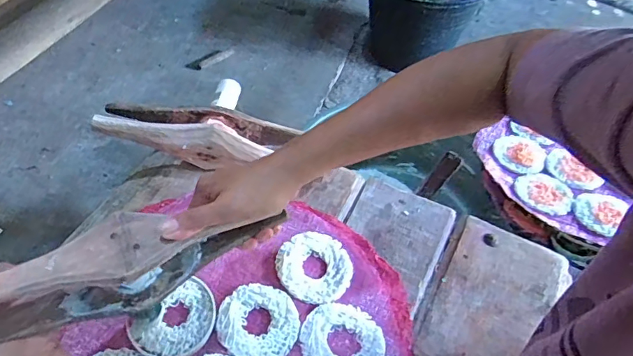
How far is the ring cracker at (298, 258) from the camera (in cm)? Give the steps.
Edges: (275, 268), (353, 268)
Real size ≈ 8.7 cm
Size in the image = 353 − 275 = 78 px
Focal length ≈ 460 px
Distance from the camera = focal length × real size ÷ size in the image = 460 × 8.7 ÷ 78 = 51.3 cm
